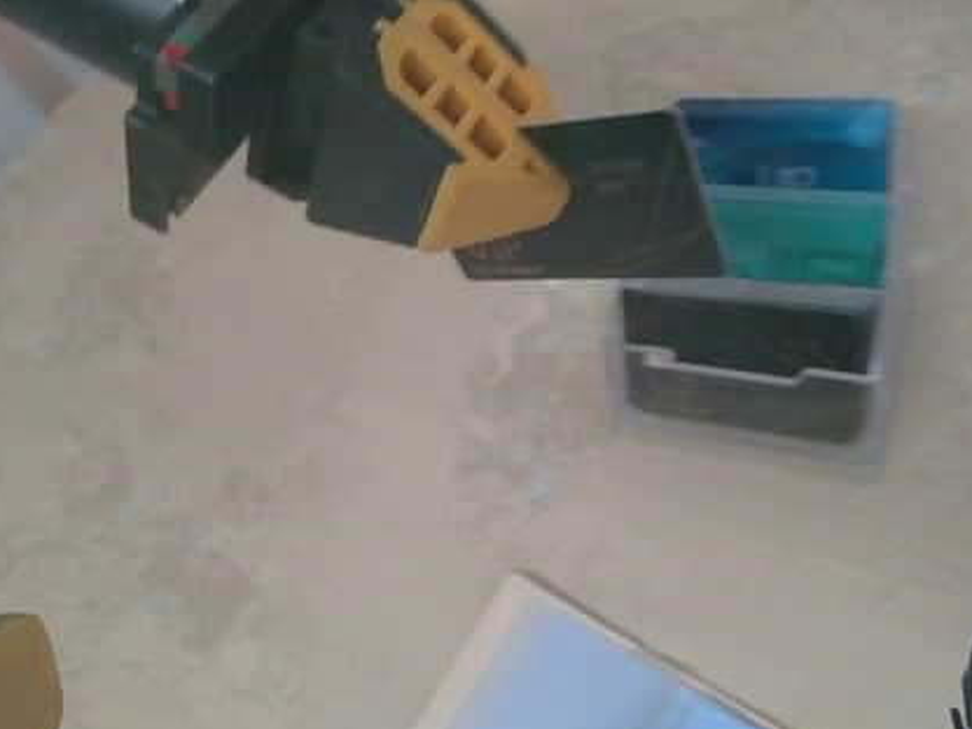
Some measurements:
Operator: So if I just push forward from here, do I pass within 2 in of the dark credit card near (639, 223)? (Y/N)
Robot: Y.
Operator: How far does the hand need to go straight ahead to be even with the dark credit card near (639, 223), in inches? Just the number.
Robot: 6.4
